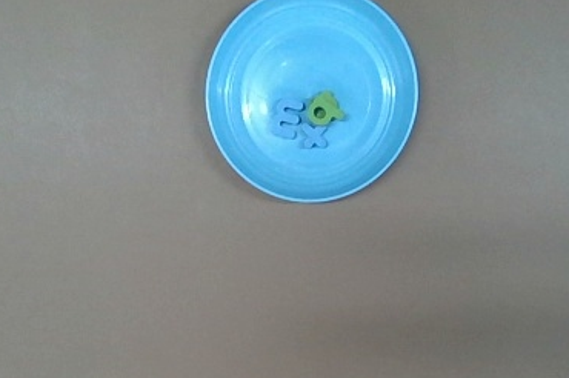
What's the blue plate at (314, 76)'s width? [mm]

It measures about 199 mm.

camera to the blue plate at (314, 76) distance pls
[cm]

57.4 cm, roughly.

